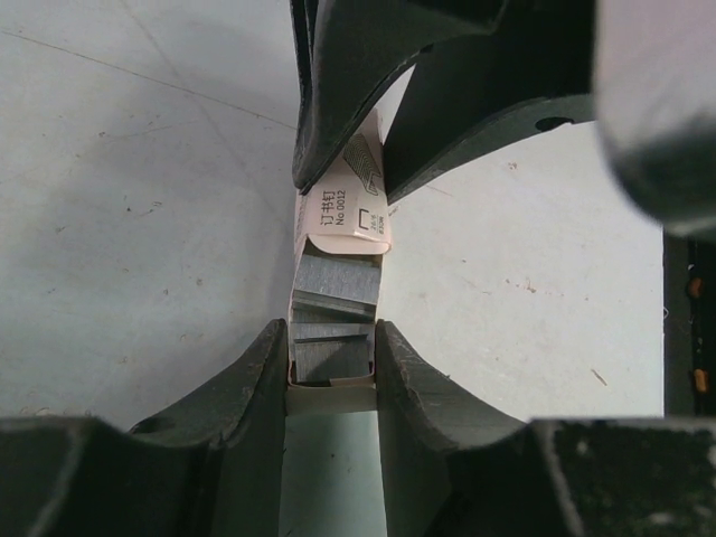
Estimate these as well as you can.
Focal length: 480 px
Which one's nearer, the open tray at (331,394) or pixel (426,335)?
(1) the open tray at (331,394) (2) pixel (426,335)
(1)
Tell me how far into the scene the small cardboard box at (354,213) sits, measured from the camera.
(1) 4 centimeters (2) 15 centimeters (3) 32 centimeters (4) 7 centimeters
(2)
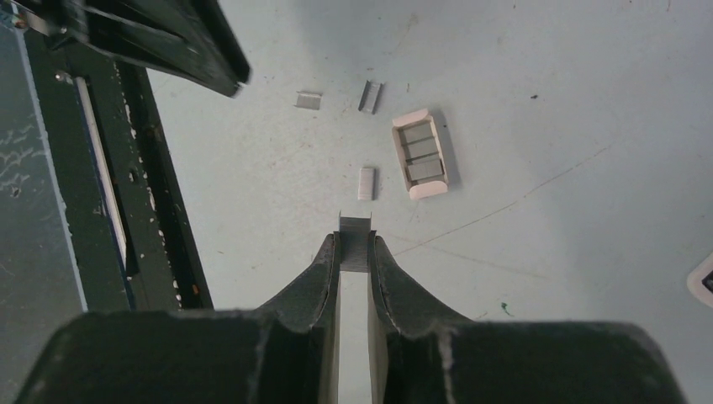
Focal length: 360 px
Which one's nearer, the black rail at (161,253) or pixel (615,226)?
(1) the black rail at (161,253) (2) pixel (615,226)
(2)
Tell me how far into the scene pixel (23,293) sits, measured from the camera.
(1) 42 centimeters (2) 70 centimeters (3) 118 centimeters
(1)
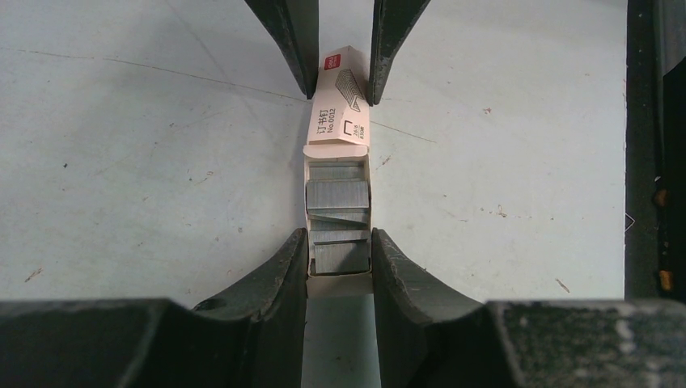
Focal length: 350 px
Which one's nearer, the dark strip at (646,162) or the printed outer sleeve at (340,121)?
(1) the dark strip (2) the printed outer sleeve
(2)
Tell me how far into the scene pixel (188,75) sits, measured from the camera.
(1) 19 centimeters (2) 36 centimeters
(1)
